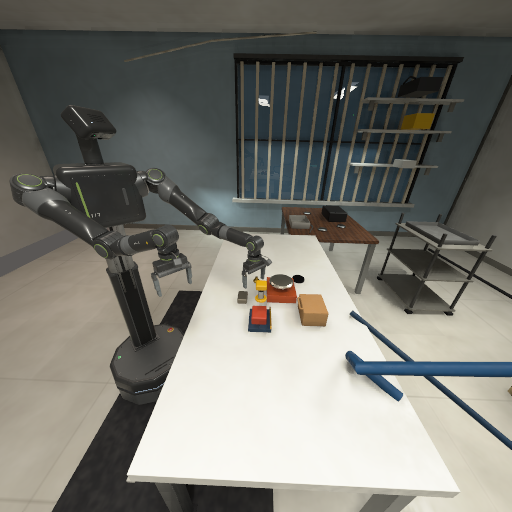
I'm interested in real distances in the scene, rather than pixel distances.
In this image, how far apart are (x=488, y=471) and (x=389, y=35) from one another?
4.768 metres

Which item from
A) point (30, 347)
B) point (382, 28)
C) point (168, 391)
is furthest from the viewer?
point (382, 28)

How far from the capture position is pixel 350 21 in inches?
106.27

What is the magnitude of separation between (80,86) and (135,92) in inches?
34.66

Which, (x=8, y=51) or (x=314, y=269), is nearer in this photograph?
(x=314, y=269)

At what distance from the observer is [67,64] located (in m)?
3.265

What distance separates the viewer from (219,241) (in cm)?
397.7

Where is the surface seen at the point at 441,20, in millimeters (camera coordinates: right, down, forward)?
(2316, -2940, 2632)

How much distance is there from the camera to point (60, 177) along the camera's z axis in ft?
2.678

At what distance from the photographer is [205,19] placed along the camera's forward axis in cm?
273.3

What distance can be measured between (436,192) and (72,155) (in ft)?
22.354

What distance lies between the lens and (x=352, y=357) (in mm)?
824

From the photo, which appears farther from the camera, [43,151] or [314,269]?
[43,151]

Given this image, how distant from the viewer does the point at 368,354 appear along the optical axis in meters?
0.987

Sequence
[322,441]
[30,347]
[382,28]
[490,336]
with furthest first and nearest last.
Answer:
[382,28]
[490,336]
[30,347]
[322,441]

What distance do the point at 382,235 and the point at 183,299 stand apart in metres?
4.087

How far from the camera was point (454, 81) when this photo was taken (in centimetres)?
321.7

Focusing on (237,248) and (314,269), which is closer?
(314,269)

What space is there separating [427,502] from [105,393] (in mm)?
2070

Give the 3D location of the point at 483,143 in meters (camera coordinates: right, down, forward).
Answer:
(3.833, -1.895, 3.551)

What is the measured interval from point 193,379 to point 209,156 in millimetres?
3787

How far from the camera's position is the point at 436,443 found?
4.350ft

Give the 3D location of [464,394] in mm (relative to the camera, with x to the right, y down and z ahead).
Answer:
(1577, 1048, 1594)
